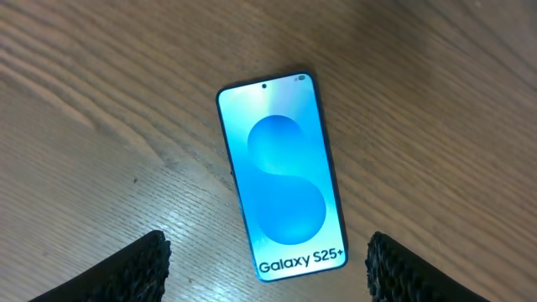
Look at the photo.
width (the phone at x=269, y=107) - 7.5 centimeters
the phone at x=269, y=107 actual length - 15.6 centimeters
